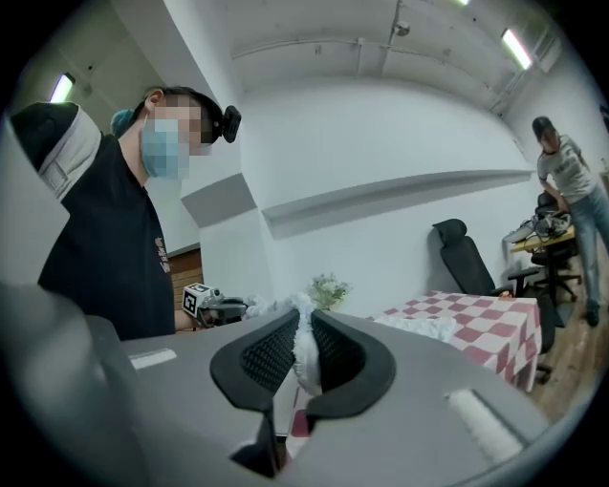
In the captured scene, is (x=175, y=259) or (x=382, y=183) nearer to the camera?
(x=382, y=183)

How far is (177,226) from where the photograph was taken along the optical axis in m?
0.884

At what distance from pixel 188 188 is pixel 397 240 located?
1.280 metres

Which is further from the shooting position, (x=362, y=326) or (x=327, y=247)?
(x=327, y=247)

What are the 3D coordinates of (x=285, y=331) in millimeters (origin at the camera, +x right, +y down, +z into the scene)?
(-12, 56, 83)

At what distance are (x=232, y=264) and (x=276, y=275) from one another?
23.9 centimetres

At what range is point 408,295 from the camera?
0.760m

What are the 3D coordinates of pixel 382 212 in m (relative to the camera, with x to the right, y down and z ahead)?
(0.518, -0.204, 0.873)

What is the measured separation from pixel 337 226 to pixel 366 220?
0.194 m

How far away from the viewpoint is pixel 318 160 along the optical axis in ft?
2.602

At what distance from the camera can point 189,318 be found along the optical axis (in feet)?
1.004

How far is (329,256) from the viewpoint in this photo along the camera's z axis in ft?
2.797

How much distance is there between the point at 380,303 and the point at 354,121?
4.170ft

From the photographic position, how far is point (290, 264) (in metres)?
0.865

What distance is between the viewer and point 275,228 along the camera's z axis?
0.912 meters

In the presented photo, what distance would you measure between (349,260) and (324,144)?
0.749 m

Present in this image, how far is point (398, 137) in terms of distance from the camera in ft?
2.632

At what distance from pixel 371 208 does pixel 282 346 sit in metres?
0.970

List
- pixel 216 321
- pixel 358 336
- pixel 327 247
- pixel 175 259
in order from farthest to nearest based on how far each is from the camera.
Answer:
pixel 175 259 > pixel 327 247 > pixel 216 321 > pixel 358 336

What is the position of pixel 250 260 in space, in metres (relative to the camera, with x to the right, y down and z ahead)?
(-0.273, 0.085, 0.698)

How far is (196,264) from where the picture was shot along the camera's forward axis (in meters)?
0.939

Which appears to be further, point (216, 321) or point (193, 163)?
point (193, 163)

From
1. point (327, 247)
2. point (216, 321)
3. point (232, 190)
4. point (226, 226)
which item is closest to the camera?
point (216, 321)
